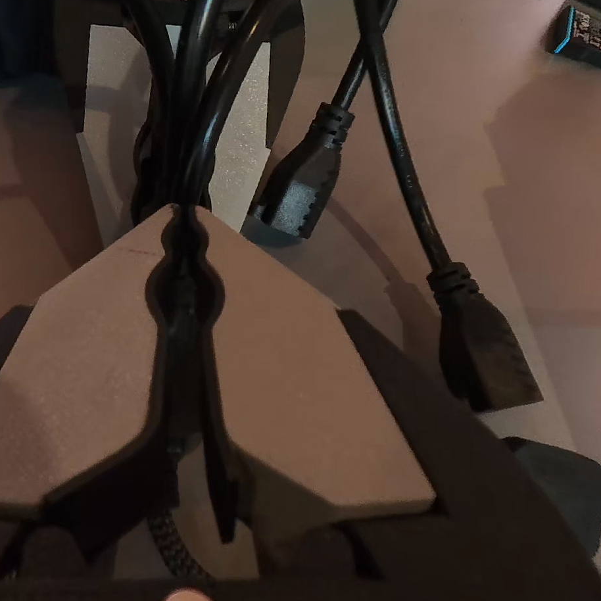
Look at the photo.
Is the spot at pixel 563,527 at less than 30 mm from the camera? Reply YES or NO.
NO
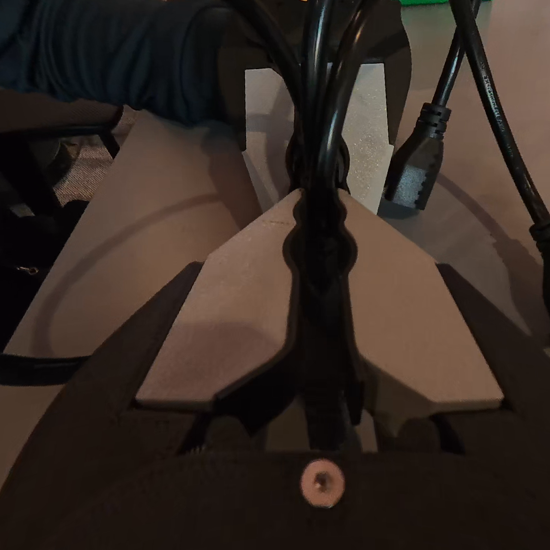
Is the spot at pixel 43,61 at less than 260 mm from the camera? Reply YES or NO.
NO
